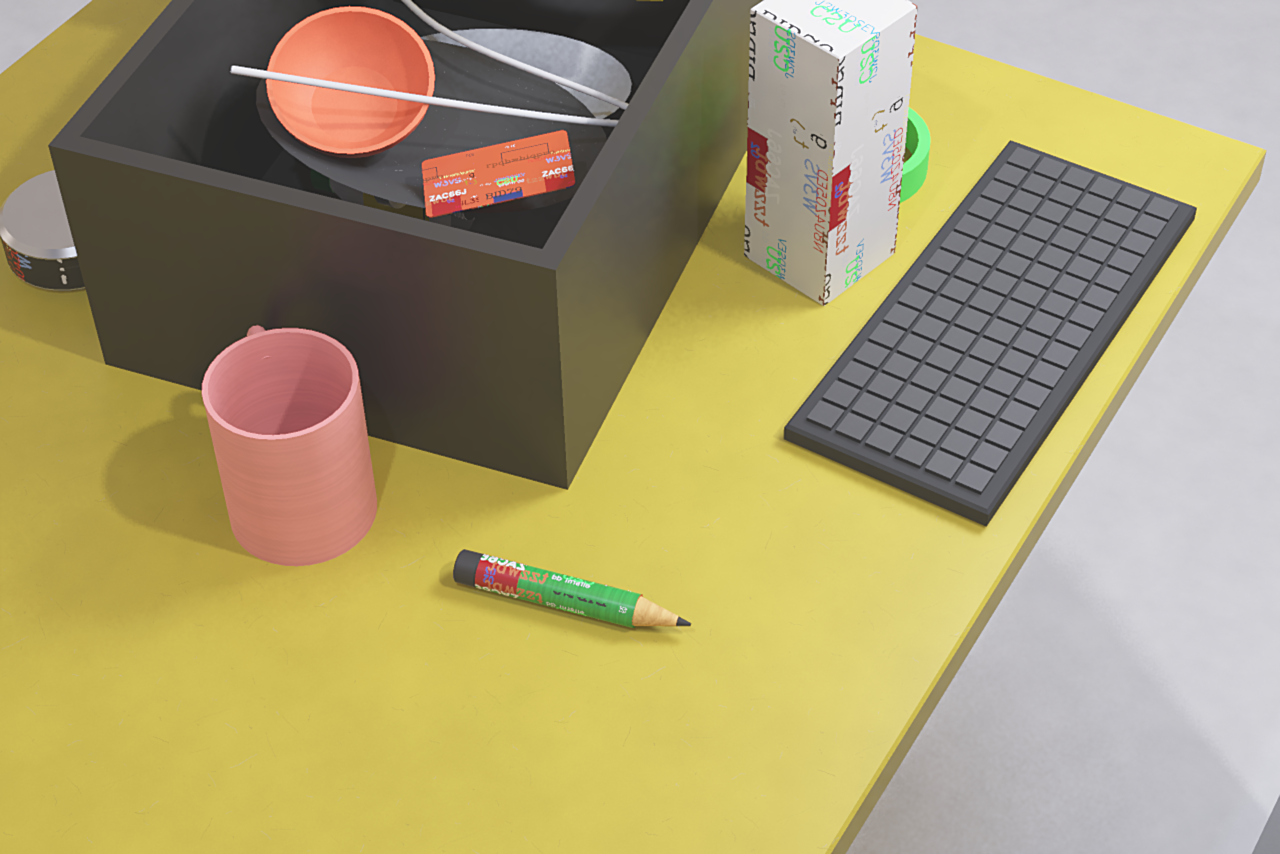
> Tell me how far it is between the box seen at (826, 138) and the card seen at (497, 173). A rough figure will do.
My estimate is 0.2 m.
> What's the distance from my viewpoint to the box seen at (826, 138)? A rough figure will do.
It's 1.3 m away.
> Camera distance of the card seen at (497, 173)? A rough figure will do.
The depth is 1.3 m.
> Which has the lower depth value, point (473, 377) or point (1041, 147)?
It's point (473, 377).
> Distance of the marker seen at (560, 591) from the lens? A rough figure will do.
It's roughly 1.2 m from the lens.
